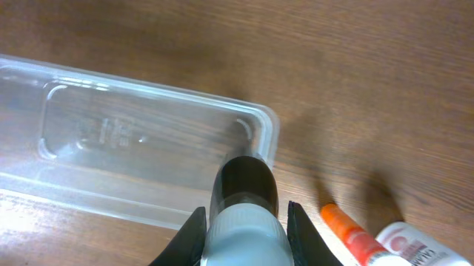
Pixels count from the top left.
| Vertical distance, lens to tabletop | 326 mm. |
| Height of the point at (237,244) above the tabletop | 257 mm. |
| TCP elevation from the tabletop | 233 mm. |
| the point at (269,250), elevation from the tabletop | 258 mm. |
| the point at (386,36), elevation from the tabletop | 0 mm. |
